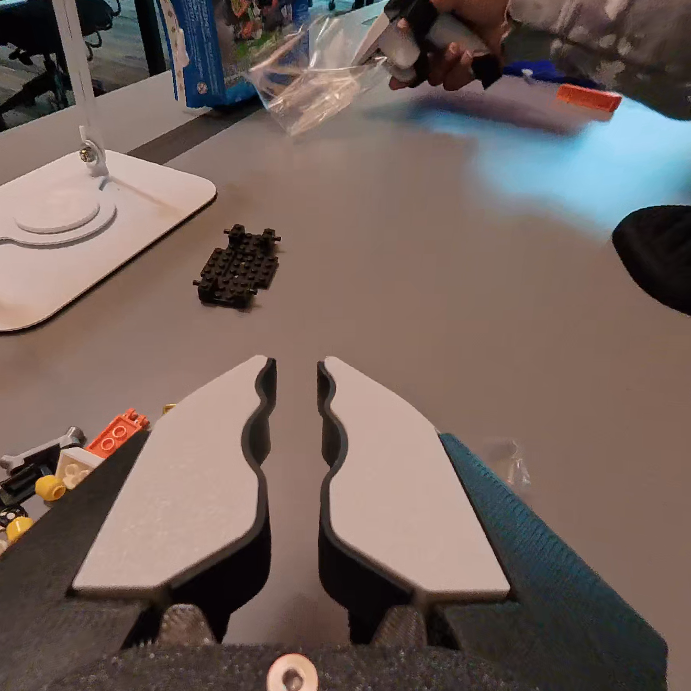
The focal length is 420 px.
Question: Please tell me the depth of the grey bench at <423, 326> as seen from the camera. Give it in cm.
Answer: Close to 28.2 centimetres.

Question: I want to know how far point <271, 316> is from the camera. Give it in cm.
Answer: Roughly 27.5 centimetres from the viewpoint.

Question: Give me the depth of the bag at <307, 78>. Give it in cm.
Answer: Approximately 50.6 centimetres.

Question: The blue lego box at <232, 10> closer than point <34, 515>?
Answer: no

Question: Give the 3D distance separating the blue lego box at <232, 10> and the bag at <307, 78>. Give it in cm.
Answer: Roughly 9.8 centimetres.

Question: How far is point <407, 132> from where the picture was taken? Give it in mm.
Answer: It's roughly 508 millimetres from the lens.

